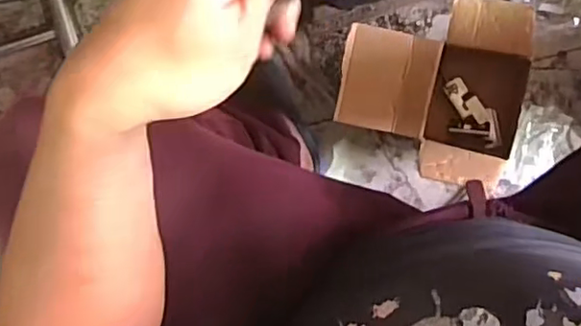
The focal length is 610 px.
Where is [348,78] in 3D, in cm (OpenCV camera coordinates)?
(8.0, -11.8, 83.5)

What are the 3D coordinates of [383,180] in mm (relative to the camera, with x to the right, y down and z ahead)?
(147, 28, 952)

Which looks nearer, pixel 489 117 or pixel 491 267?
pixel 491 267

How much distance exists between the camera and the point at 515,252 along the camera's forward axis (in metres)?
0.423

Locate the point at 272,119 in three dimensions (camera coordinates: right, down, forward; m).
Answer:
(-0.025, -0.060, 0.838)

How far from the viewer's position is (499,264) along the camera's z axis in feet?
1.356

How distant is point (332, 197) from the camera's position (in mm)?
596

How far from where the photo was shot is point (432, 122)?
0.920 metres

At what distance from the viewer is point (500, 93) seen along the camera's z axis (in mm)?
872

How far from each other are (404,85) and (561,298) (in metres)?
0.511

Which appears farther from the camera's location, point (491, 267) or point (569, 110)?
point (569, 110)

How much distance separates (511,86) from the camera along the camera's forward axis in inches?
33.39

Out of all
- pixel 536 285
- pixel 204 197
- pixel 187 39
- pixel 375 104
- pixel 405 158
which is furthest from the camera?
pixel 405 158

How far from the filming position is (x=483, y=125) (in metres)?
0.913

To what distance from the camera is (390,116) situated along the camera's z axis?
0.857m

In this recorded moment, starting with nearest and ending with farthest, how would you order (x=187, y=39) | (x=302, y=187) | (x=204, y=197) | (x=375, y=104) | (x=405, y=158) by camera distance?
(x=187, y=39) < (x=204, y=197) < (x=302, y=187) < (x=375, y=104) < (x=405, y=158)

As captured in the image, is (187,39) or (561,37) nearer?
(187,39)

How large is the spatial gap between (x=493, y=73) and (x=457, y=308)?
566 millimetres

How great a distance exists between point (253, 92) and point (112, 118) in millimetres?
515

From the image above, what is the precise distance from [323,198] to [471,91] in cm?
42.9

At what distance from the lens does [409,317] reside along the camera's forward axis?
39.8 centimetres

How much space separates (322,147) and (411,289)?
564 mm

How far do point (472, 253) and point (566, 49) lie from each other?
583mm
